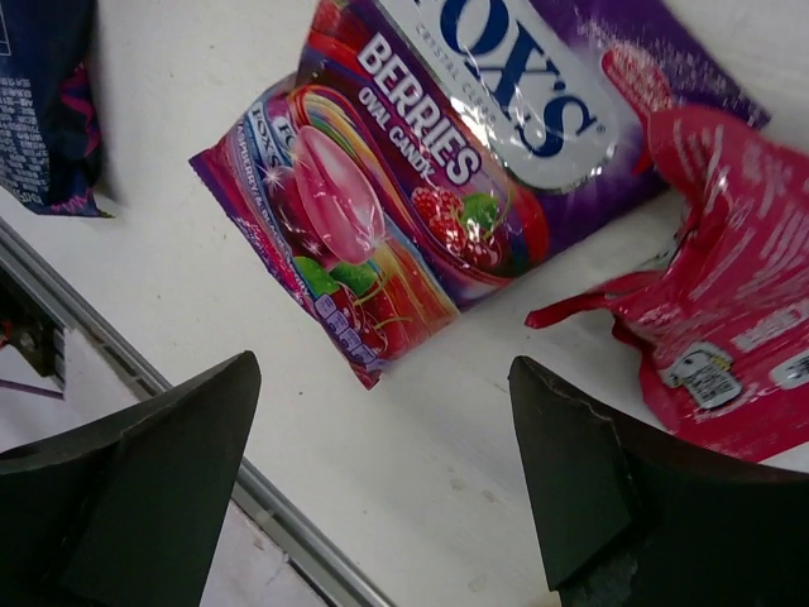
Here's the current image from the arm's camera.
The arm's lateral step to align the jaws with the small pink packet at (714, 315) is 8.6 cm to the right.
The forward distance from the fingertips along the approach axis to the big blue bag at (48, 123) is 17.2 cm.
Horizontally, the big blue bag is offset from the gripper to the left.
